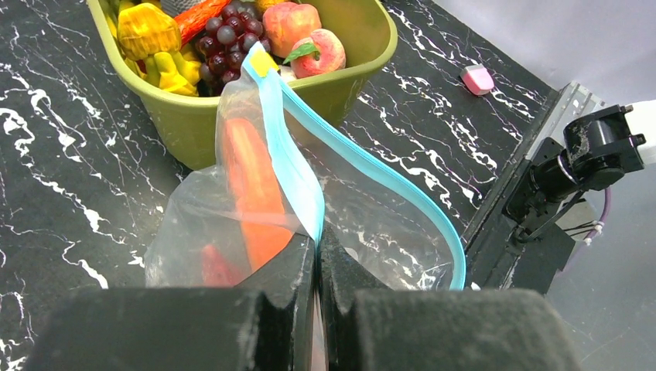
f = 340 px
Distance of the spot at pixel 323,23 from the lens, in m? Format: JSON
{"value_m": 0.462}
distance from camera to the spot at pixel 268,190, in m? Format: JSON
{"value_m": 0.149}
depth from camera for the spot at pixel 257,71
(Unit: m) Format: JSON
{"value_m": 0.171}
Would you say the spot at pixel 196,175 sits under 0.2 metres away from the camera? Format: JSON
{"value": false}
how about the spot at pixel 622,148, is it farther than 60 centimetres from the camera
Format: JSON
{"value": false}
